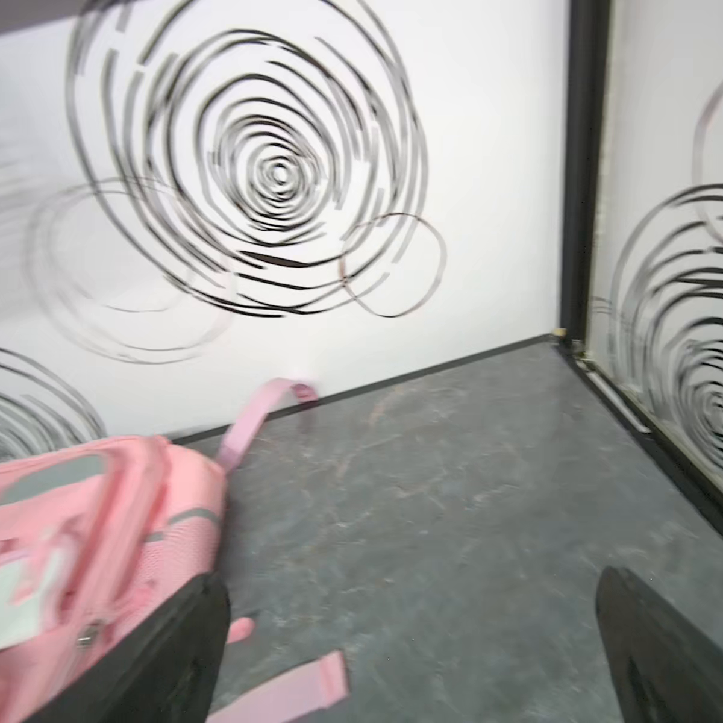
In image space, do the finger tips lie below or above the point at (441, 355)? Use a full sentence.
The finger tips appear below the point at (441, 355) in the photo.
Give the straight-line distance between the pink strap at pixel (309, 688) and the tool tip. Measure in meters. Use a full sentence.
The distance separating the pink strap at pixel (309, 688) from the fingertips is 0.231 m.
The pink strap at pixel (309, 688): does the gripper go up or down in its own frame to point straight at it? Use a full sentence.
In the gripper's own frame, pointing straight at the pink strap at pixel (309, 688) requires the gripper to move down.
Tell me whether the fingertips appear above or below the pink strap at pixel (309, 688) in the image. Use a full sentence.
In the image, the fingertips are above the pink strap at pixel (309, 688).
